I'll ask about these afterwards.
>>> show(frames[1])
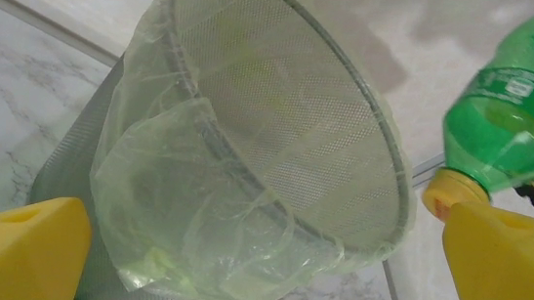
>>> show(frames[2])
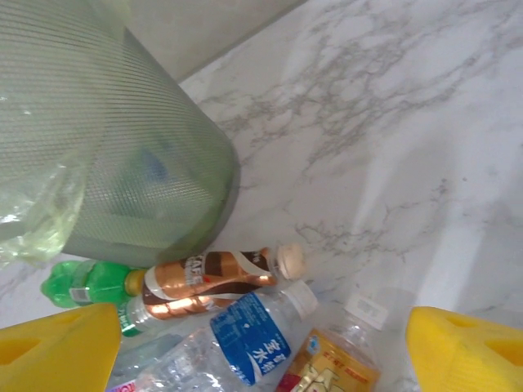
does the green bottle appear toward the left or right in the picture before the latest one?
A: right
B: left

A: right

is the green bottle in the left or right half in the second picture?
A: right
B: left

B: left

